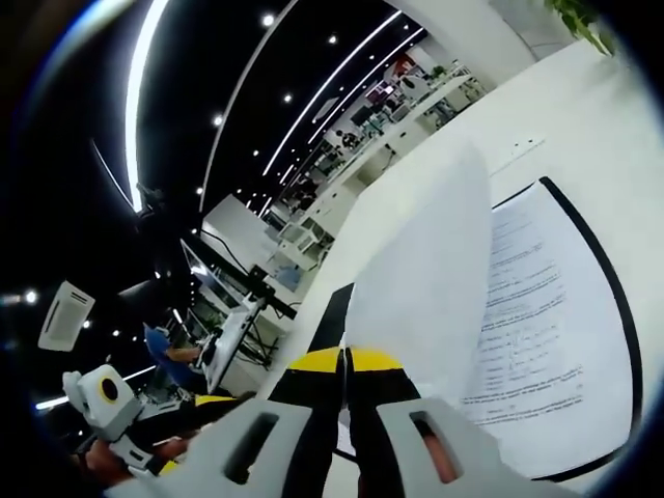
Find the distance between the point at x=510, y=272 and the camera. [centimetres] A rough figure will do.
Its depth is about 17 centimetres.
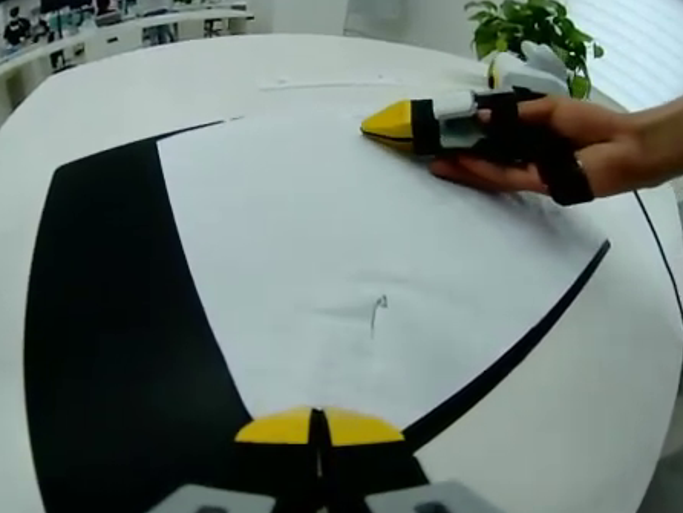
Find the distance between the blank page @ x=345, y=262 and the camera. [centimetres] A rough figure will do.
Its depth is about 18 centimetres.
